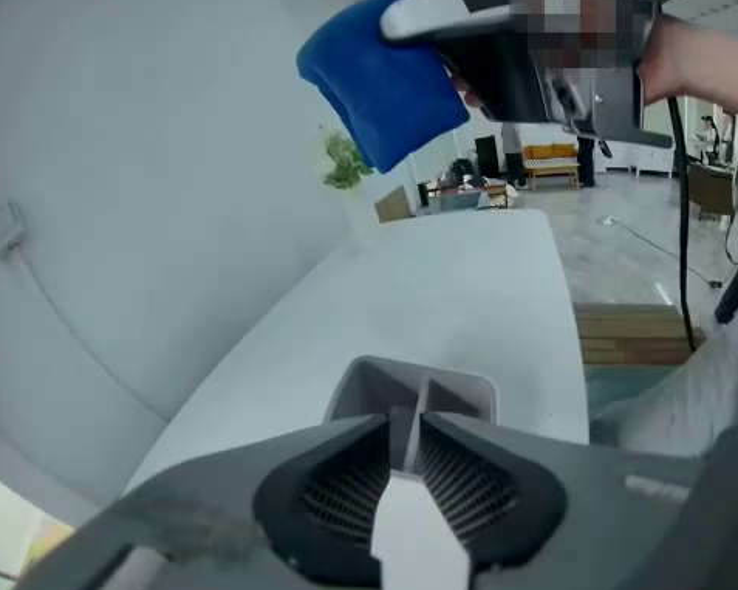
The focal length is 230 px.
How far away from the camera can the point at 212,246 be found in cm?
58.3

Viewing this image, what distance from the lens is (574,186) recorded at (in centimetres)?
267.1

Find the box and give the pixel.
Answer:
(415, 394)

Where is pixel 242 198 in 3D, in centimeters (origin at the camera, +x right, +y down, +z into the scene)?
(-38.1, -28.2, 63.8)

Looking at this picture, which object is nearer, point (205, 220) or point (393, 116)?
point (393, 116)

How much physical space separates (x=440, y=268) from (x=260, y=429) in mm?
404

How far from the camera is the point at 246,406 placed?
1.104 ft

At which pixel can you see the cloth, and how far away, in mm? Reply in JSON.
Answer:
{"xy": [379, 79], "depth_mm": 119}

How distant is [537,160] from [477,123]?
140.1 cm

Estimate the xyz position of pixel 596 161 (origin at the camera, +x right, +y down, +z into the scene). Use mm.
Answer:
(3741, -2296, 2531)

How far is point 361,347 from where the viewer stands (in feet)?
1.128

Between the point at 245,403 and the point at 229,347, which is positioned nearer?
the point at 245,403

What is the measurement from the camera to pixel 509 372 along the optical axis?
0.705ft

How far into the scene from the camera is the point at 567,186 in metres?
2.771

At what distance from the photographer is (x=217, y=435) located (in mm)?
308

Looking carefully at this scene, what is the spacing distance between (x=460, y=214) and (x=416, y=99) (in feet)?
2.007

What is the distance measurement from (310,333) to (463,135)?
16.675 feet

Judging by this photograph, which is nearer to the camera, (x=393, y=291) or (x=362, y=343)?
(x=362, y=343)

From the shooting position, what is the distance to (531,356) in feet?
0.707
